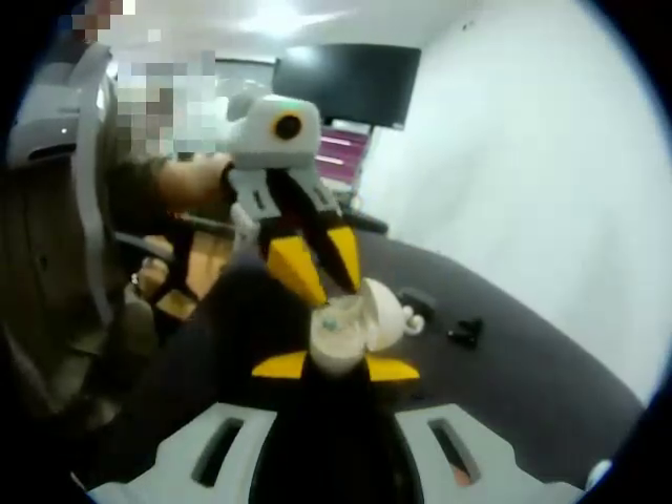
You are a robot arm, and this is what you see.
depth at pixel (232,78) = 204 centimetres
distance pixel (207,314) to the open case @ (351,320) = 10 centimetres
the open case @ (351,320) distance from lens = 12 centimetres
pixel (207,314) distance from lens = 14 centimetres
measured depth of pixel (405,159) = 138 centimetres
